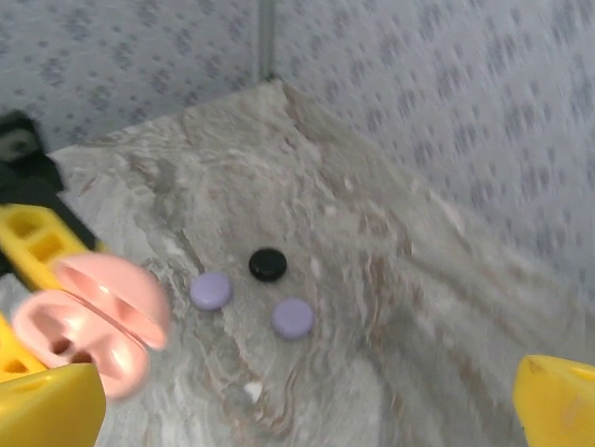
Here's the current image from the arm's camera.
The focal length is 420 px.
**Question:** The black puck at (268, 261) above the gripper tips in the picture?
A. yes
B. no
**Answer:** A. yes

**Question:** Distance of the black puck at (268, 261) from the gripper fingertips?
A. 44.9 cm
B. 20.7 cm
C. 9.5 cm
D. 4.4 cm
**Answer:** A. 44.9 cm

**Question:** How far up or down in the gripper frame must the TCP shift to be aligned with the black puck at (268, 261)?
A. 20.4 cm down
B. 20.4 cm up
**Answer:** A. 20.4 cm down

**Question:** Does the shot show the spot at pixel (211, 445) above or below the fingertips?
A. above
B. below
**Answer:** B. below

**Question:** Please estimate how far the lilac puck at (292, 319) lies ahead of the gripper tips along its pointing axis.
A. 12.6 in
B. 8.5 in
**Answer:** A. 12.6 in

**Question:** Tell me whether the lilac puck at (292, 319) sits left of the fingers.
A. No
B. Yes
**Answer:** B. Yes

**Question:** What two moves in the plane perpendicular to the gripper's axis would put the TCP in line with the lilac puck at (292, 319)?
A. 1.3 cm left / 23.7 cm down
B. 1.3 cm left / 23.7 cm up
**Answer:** A. 1.3 cm left / 23.7 cm down

